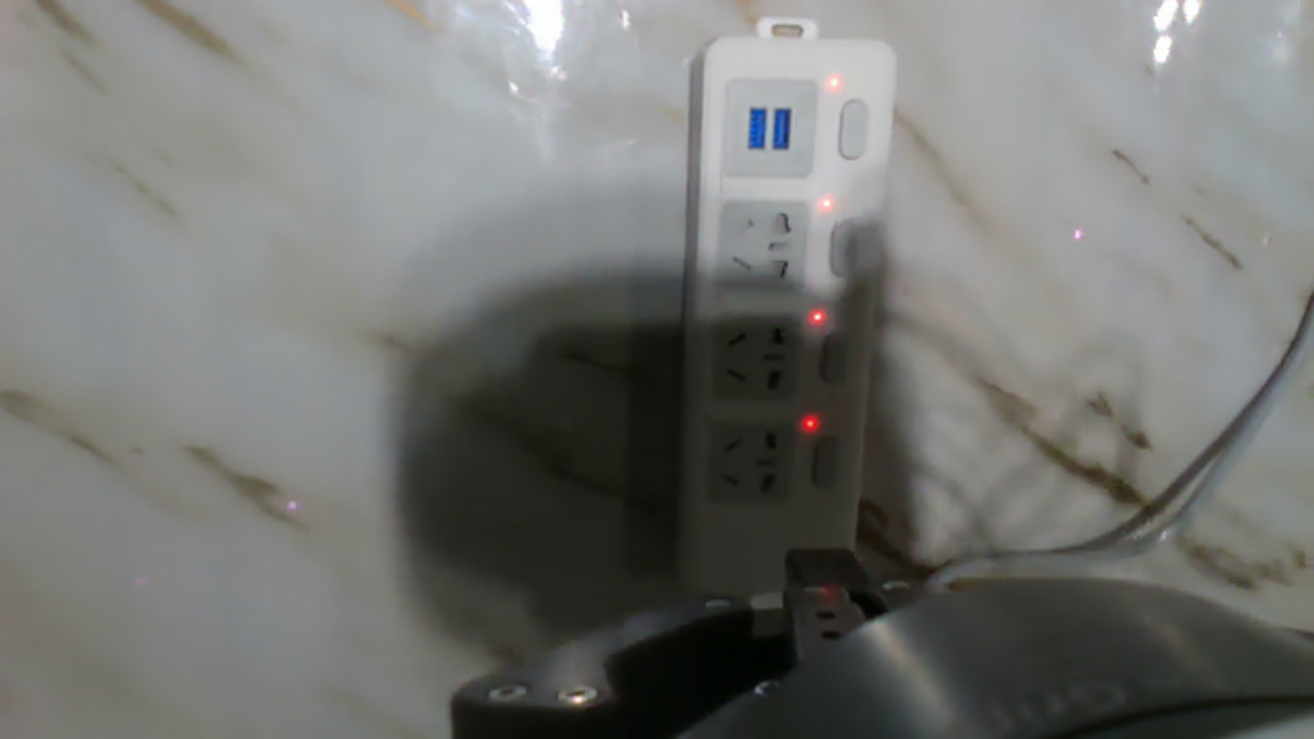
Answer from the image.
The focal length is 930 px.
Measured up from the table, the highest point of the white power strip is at 0.031 meters.
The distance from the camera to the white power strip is 0.334 meters.
